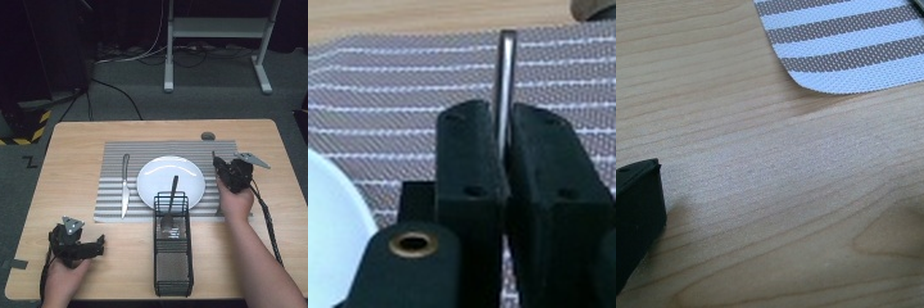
<question>Which is at a greater distance from the camera, point [339, 93] or point [422, 241]?</question>
<answer>point [339, 93]</answer>
<question>Which is at a greater distance from the camera, point [409, 263] or point [390, 96]?</question>
<answer>point [390, 96]</answer>
<question>Which is at a greater distance from the camera, point [563, 87] or point [401, 285]?</question>
<answer>point [563, 87]</answer>
